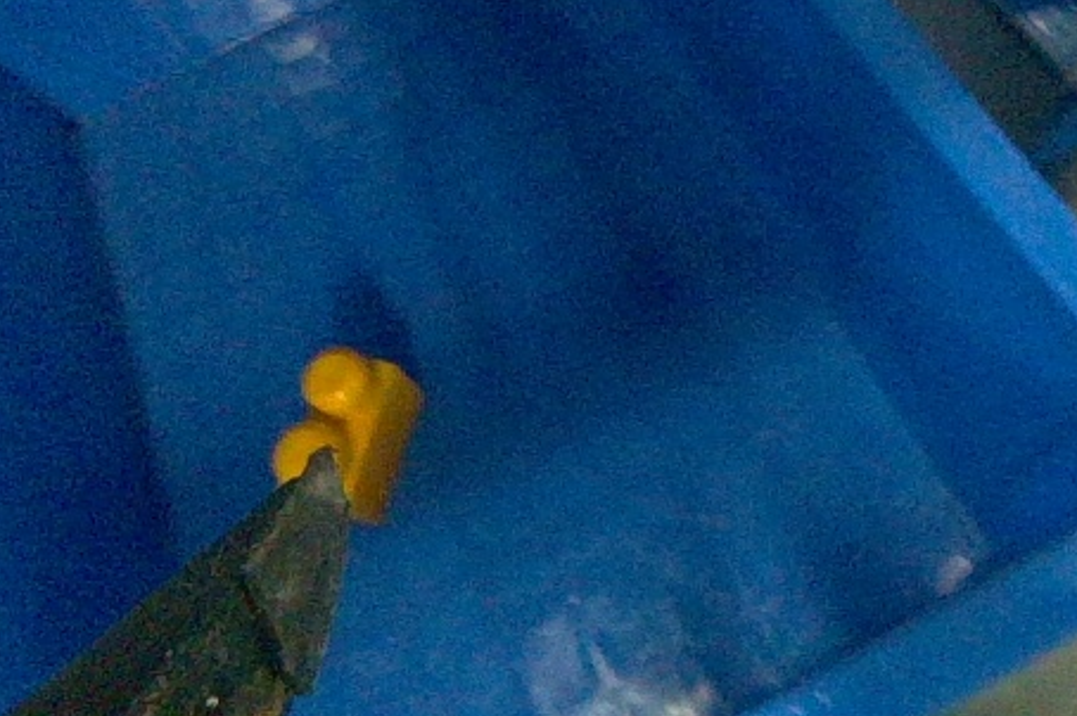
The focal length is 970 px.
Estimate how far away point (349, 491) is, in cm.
38.3
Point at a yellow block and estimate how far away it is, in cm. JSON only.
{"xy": [354, 427], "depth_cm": 38.7}
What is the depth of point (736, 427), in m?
0.40
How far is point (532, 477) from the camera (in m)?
0.41
